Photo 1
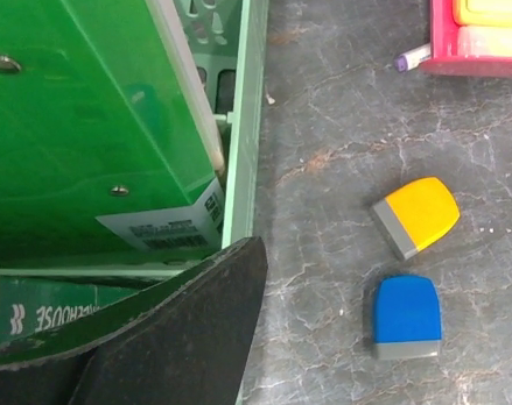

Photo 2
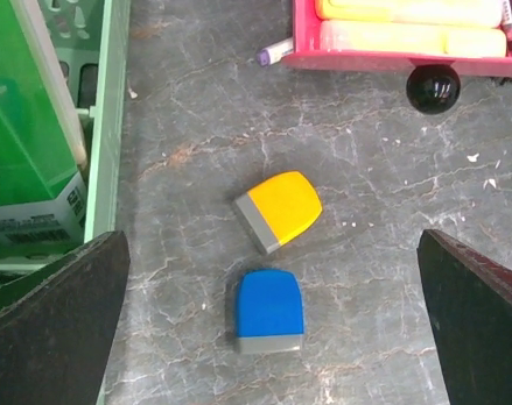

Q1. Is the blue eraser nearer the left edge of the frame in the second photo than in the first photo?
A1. Yes

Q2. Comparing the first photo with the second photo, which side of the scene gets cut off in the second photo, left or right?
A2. Left

